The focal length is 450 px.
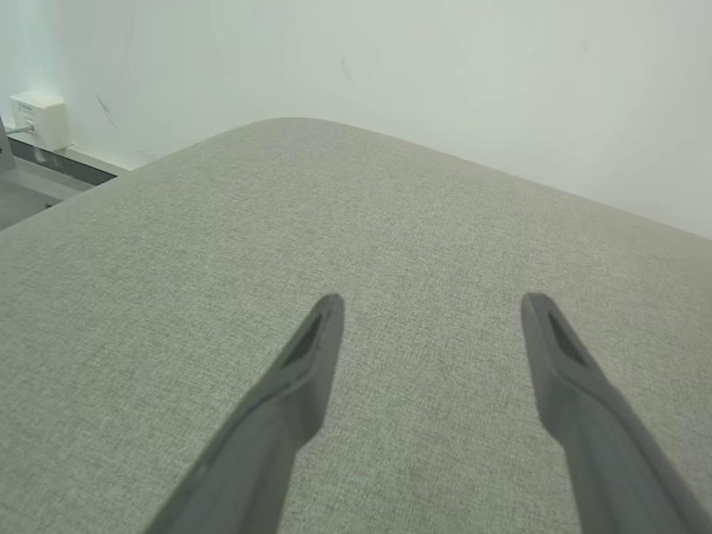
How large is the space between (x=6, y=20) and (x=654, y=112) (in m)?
1.108

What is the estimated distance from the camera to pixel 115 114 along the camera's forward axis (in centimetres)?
89.9

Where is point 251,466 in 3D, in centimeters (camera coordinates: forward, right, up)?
(7.0, -1.6, -3.1)

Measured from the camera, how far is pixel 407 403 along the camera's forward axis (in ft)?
0.692

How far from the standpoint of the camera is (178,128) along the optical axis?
0.853 meters

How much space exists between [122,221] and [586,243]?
34.0 cm

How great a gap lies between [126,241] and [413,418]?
21.2 cm

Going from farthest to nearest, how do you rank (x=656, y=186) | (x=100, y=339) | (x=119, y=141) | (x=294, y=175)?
(x=119, y=141)
(x=656, y=186)
(x=294, y=175)
(x=100, y=339)

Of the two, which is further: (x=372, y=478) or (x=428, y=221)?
(x=428, y=221)

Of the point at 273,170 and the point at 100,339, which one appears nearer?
the point at 100,339

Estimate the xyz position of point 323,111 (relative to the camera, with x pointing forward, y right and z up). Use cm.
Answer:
(72.4, -4.6, 24.1)

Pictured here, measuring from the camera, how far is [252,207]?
33.8cm

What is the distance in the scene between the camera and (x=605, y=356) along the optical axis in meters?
0.235

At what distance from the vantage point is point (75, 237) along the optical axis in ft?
0.994

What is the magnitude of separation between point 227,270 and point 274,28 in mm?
549

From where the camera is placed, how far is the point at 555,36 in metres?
0.545

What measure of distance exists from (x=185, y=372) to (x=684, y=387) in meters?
0.265

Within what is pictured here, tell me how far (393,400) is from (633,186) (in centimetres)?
55.5

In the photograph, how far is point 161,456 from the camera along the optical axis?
0.627ft

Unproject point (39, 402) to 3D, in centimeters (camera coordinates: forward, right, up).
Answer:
(20.9, -13.7, -5.9)

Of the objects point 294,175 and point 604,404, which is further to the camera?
point 294,175

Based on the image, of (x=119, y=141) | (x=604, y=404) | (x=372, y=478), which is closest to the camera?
(x=604, y=404)

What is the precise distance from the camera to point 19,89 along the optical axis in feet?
3.186
